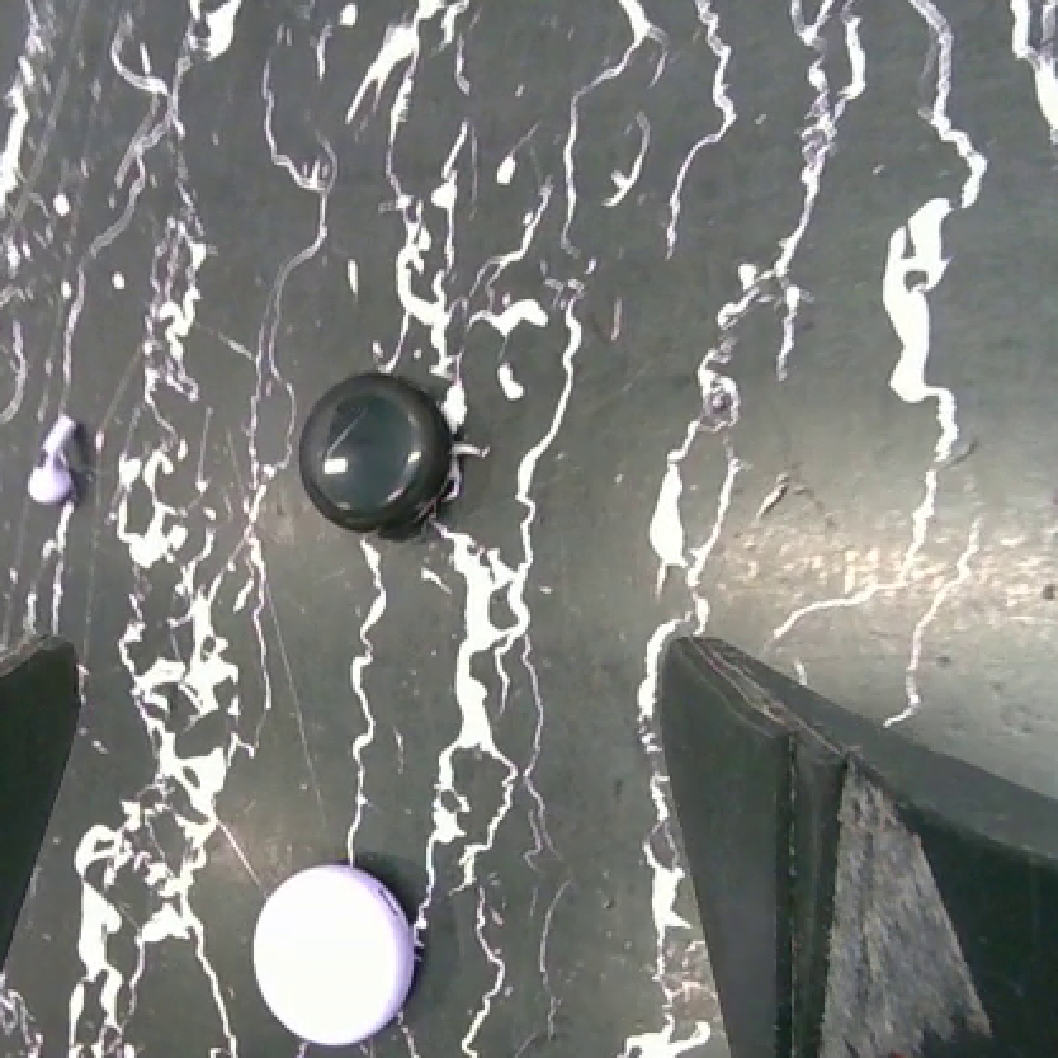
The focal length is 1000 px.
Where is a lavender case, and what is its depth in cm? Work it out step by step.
Pixel: (336, 952)
Edge pixels: (333, 866), (333, 1046)
Span in pixels = 1046 − 866 = 180 px
True span ≈ 4.9 cm
Depth = focal length × true span / span in pixels = 1000 × 4.9 / 180 = 27.2 cm
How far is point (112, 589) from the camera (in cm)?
35.8
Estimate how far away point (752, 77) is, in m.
0.280
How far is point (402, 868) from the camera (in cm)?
29.7
